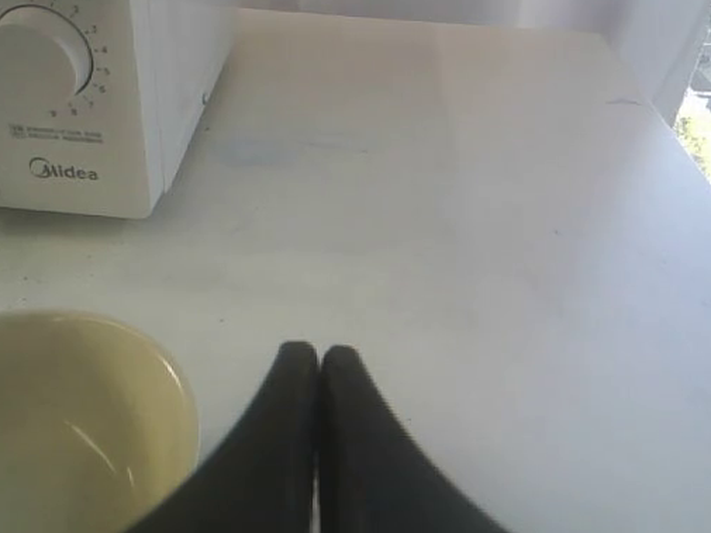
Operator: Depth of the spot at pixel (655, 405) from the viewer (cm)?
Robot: 33.2 cm from the camera.
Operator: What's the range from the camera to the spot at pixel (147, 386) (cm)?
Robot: That's 25.5 cm.
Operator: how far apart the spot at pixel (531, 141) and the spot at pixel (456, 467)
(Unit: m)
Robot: Around 0.304 m.
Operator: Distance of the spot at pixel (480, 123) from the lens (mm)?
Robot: Roughly 546 mm from the viewpoint.
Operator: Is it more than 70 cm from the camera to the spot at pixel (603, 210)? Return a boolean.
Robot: False
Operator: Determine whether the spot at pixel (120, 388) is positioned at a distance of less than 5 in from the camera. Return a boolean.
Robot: False
